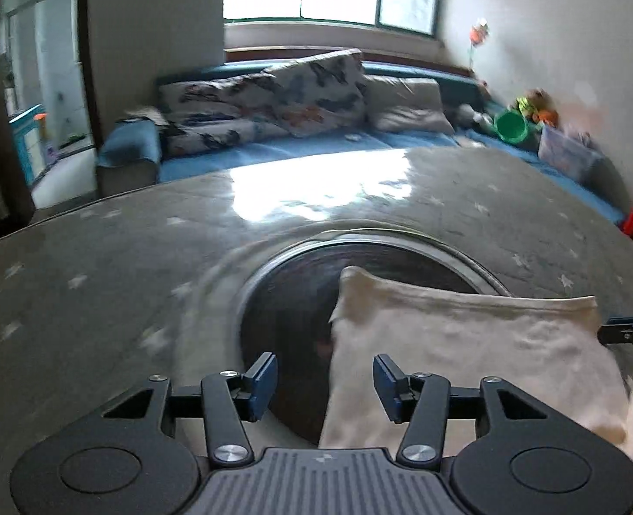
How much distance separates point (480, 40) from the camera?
180.2 cm

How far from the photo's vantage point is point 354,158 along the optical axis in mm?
516

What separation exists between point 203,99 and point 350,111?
2.657 feet

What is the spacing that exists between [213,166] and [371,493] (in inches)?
52.73

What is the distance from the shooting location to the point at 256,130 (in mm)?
1467

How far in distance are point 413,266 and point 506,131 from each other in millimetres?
2101

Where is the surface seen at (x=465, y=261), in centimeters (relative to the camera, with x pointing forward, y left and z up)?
(32.0, -16.0, -0.2)

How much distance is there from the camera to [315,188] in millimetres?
424

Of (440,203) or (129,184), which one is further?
(129,184)

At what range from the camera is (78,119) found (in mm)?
2833

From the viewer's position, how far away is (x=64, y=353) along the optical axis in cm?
20.3

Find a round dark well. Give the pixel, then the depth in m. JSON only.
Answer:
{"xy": [306, 289], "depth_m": 0.279}

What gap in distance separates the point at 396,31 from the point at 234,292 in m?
2.998

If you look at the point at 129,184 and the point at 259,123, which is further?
the point at 259,123

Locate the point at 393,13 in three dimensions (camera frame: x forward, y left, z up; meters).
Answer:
(2.220, -0.670, 2.217)

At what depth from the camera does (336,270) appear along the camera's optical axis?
0.985ft

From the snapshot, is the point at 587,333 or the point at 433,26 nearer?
the point at 587,333

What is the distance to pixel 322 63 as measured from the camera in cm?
154.8
